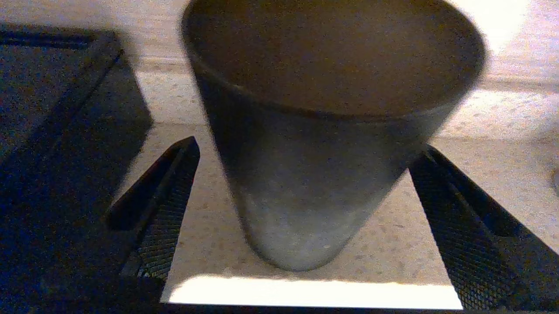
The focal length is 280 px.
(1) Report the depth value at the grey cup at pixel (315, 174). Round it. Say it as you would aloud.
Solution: Seven centimetres.
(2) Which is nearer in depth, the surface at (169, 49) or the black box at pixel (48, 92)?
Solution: The black box at pixel (48, 92).
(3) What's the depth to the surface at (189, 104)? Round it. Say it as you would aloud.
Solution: Twenty-one centimetres.
